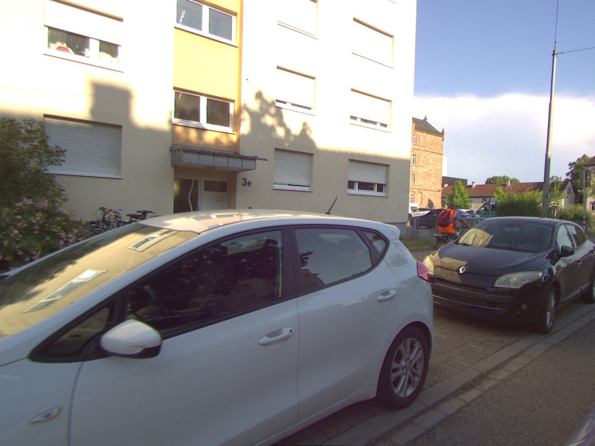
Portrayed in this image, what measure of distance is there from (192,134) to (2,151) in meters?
5.14

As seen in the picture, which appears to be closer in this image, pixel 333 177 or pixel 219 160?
pixel 219 160

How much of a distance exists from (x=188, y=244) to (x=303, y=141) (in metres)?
12.0

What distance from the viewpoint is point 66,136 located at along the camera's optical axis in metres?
9.58

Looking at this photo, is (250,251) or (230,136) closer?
(250,251)

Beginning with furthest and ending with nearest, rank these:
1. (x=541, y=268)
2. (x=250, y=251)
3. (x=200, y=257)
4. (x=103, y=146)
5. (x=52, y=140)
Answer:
(x=103, y=146), (x=52, y=140), (x=541, y=268), (x=250, y=251), (x=200, y=257)

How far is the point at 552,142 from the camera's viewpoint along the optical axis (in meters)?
19.9

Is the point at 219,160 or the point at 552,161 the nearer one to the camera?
the point at 219,160

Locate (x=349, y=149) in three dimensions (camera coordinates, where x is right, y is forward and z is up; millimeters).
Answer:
(2088, 14754, 2835)

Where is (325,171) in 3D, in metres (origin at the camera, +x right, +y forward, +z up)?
(1.11, 14.17, 1.90)

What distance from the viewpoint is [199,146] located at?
38.2 feet

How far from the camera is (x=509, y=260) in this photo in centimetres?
469

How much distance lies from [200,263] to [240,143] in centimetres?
927

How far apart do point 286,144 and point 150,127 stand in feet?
14.9

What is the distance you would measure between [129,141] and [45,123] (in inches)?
73.2

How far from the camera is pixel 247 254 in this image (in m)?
3.62

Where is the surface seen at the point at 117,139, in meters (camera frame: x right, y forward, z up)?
(-4.86, 10.23, 2.17)

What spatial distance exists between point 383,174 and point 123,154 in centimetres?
1040

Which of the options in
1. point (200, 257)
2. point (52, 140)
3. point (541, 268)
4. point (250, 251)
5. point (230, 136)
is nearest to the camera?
point (200, 257)

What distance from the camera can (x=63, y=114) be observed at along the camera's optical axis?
30.9 ft

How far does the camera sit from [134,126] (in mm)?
10358

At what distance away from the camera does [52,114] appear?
30.8 feet

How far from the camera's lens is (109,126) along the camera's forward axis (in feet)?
33.1
